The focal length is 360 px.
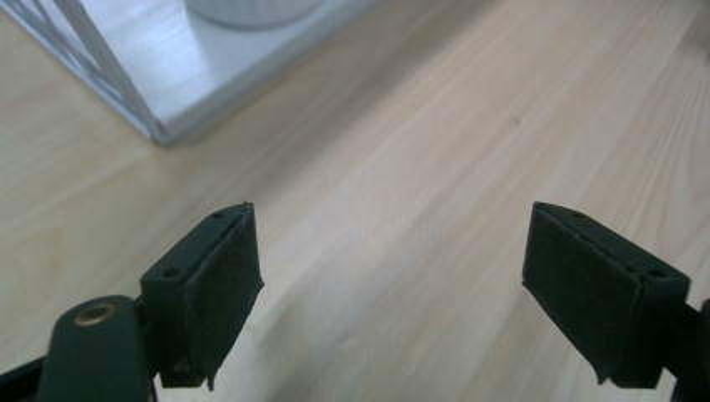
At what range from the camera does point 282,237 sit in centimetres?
14.0

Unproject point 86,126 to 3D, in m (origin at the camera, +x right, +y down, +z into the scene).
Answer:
(-0.120, -0.033, 0.160)

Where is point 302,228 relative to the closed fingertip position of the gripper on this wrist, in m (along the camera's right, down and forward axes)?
(-0.030, 0.003, 0.028)

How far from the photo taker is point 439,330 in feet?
0.413

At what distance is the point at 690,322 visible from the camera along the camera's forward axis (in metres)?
0.060

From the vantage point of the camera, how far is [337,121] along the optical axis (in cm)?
16.8

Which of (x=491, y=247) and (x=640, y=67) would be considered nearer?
(x=491, y=247)

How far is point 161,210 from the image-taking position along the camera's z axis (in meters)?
0.143

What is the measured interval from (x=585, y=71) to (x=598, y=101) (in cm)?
2.2

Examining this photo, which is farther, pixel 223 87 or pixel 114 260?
pixel 223 87

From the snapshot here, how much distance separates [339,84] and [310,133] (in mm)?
33

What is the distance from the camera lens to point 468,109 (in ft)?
0.578

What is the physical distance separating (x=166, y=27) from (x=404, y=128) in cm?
12.9

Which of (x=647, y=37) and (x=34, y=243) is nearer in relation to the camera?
(x=34, y=243)

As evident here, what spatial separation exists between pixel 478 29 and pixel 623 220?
12.7cm

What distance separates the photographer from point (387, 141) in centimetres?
16.4

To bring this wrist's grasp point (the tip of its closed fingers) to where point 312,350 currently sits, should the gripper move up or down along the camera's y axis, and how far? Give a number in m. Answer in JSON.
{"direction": "down", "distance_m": 0.042}

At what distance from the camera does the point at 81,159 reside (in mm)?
152

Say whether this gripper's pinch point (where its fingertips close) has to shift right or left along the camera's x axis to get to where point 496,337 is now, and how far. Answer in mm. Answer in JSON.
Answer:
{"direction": "right", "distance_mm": 39}

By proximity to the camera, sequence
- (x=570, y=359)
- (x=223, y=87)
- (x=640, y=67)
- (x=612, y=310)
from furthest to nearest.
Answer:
(x=640, y=67), (x=223, y=87), (x=570, y=359), (x=612, y=310)

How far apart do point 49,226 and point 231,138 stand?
0.076 meters

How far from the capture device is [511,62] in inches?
7.64

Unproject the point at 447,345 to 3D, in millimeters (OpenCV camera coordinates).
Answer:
(32, 49, 124)

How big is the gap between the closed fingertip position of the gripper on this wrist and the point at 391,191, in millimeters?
40

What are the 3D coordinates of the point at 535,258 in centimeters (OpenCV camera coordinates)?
(4.5, 1.5, 9.1)

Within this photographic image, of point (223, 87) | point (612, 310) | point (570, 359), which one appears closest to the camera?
point (612, 310)

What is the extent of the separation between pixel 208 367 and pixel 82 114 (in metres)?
0.152
